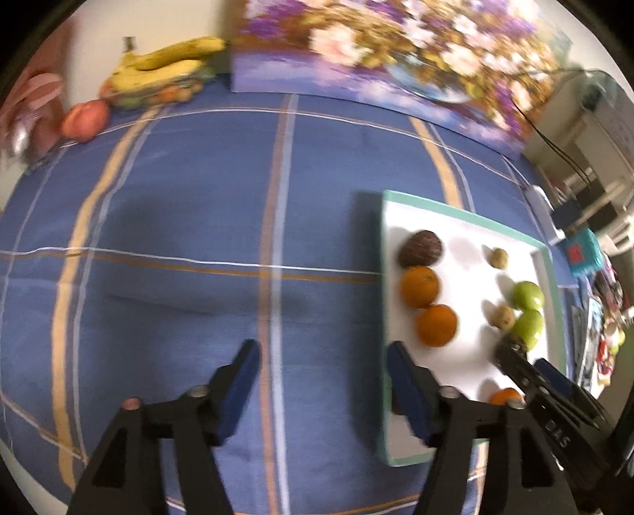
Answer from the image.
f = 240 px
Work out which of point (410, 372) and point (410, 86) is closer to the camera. point (410, 372)
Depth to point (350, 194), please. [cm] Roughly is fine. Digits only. 23
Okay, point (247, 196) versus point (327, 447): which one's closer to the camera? point (327, 447)
